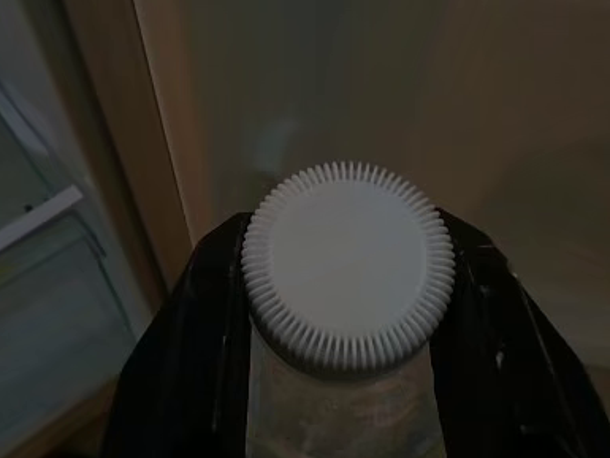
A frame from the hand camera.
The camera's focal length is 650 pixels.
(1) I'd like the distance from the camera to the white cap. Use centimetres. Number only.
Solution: 8.7
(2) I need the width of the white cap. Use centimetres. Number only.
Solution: 2.8
